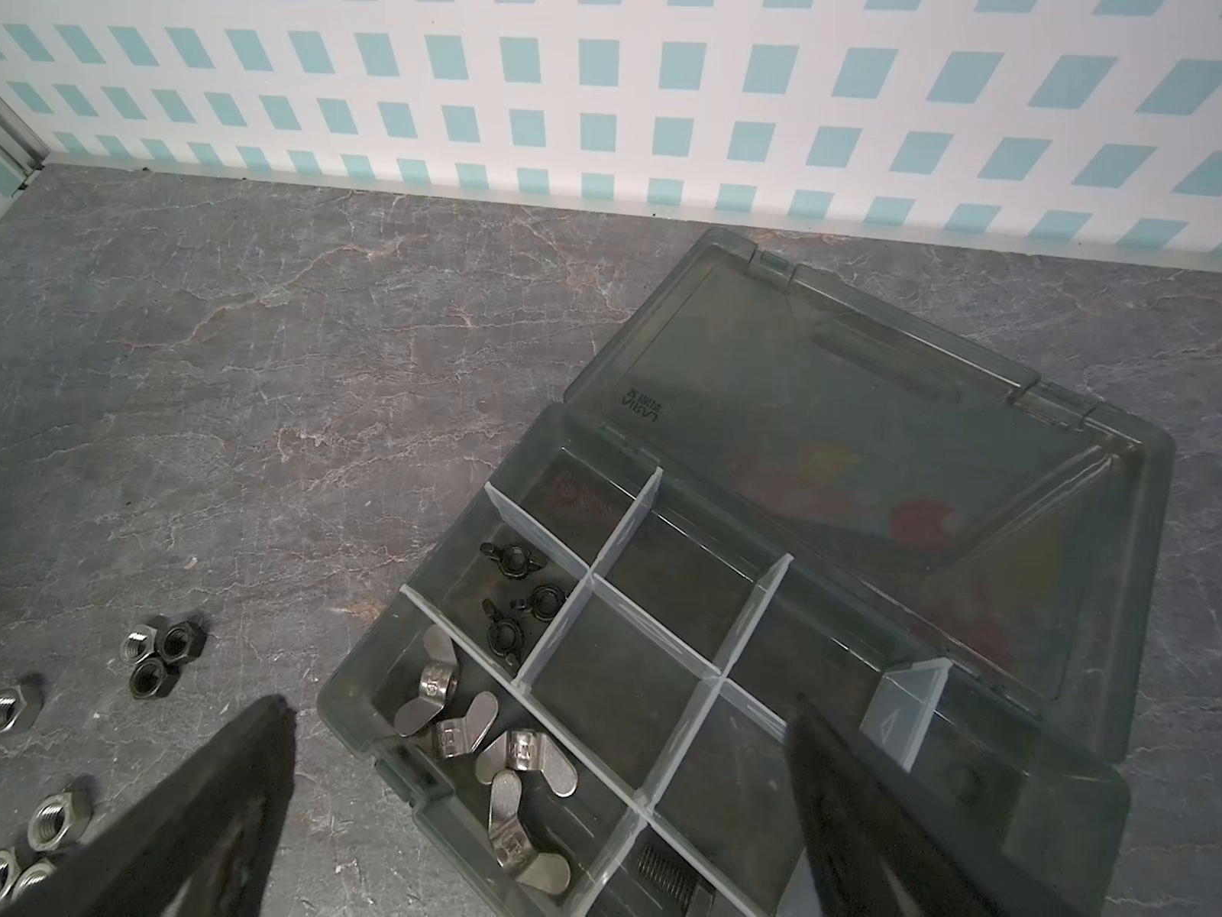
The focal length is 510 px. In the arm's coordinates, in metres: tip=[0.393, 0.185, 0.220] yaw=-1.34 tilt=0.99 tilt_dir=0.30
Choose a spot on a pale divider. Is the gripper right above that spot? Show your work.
Pale divider: pixel (463, 641)
Going straight down, the gripper lands at: (576, 749)
Gap right in the picture ≈ -0.052 m
Gap up in the picture ≈ 0.041 m
Picture right, in the arm's axes = (cos(yaw), sin(yaw)) = (cos(-1.34), sin(-1.34)) = (0.229, -0.973)
Picture up, in the arm's axes = (-sin(yaw), cos(yaw)) = (0.973, 0.229)
Move = gap right × picture right + gap up × picture up = -0.052 × (0.229, -0.973) + 0.041 × (0.973, 0.229) = (0.028, 0.060) m
New position = tip + move = (0.393, 0.185) + (0.028, 0.060) = (0.421, 0.245) m
Length of the move = √(0.028² + 0.060²) = 0.066 m
Lined up (within 0.02 m)? 0.066 ≥ 0.02, so no
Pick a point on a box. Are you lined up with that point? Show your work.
Box: pixel (366, 716)
Going straight down, the gripper lands at: (576, 749)
Gap right in the picture ≈ -0.112 m
Gap up in the picture ≈ 0.014 m
Picture right, in the arm's axes = (cos(yaw), sin(yaw)) = (cos(-1.34), sin(-1.34)) = (0.229, -0.973)
Picture up, in the arm's axes = (-sin(yaw), cos(yaw)) = (0.973, 0.229)
Move = gap right × picture right + gap up × picture up = -0.112 × (0.229, -0.973) + 0.014 × (0.973, 0.229) = (-0.012, 0.112) m
New position = tip + move = (0.393, 0.185) + (-0.012, 0.112) = (0.381, 0.297) m
Length of the move = √((-0.012)² + 0.112²) = 0.113 m
Lined up (within 0.02 m)? 0.113 ≥ 0.02, so no
